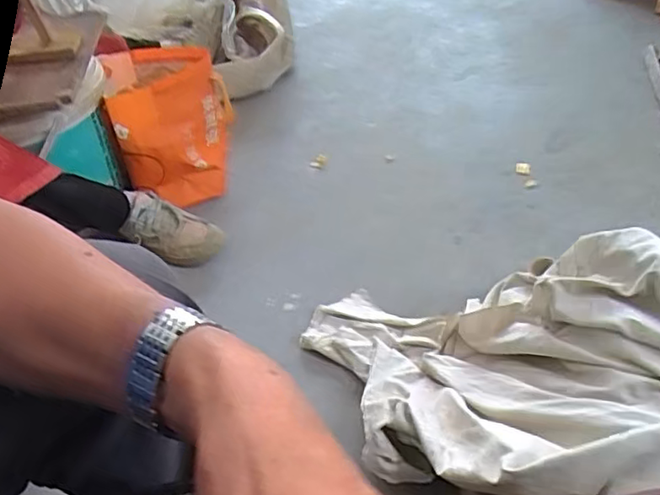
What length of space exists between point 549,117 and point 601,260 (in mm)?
821

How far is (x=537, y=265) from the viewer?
3.002 ft

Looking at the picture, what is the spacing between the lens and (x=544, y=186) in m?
1.21

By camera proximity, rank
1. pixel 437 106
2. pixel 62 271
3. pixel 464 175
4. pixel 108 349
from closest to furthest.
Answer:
pixel 108 349
pixel 62 271
pixel 464 175
pixel 437 106

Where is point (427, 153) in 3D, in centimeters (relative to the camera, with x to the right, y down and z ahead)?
(20.5, -19.8, 126.5)

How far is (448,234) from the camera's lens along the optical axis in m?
1.14

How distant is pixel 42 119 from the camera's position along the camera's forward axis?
91.7 centimetres

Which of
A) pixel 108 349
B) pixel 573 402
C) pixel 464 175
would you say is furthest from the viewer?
pixel 464 175

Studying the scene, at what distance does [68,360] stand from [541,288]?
24.59 inches

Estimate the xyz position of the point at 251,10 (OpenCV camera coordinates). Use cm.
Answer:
(-17.9, -54.0, 137.6)

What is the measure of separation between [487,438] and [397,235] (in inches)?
21.05

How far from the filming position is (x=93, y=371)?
0.910ft

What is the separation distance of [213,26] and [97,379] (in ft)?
4.14

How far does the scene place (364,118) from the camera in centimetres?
134.7

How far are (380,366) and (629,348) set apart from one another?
1.096 feet

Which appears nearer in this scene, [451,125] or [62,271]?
[62,271]

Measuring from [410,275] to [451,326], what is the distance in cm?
16.7

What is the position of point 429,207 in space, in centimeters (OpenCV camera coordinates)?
(19.6, -7.8, 118.4)

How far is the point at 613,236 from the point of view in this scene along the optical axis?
75.9 cm

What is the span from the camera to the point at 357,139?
128.6cm

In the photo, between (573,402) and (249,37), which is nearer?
(573,402)

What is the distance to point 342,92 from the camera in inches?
56.30

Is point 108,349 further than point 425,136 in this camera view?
No
